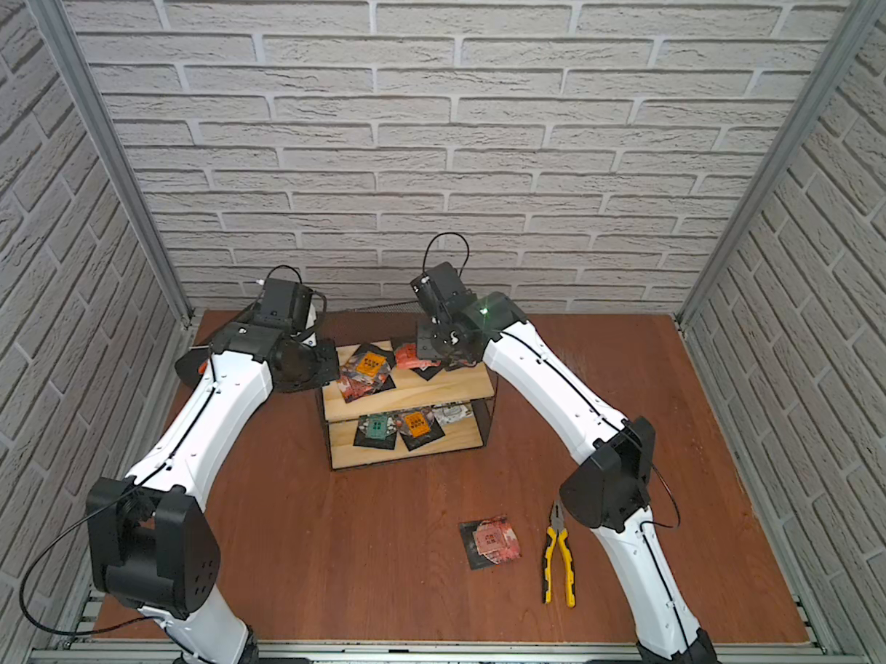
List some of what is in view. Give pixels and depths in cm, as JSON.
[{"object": "orange tea bag lower shelf", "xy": [417, 429], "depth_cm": 100.1}, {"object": "red tea bag", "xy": [351, 388], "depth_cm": 88.3}, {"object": "red tea bag", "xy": [490, 541], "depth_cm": 88.4}, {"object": "yellow black combination pliers", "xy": [557, 533], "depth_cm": 89.2}, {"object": "silver tea bag lower shelf", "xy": [445, 414], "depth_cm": 102.9}]
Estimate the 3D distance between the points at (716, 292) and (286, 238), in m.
0.942
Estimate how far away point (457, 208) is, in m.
1.059
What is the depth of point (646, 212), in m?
1.062
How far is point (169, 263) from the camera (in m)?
1.143
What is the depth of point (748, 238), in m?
1.052
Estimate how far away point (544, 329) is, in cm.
121.8
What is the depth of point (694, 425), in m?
1.047
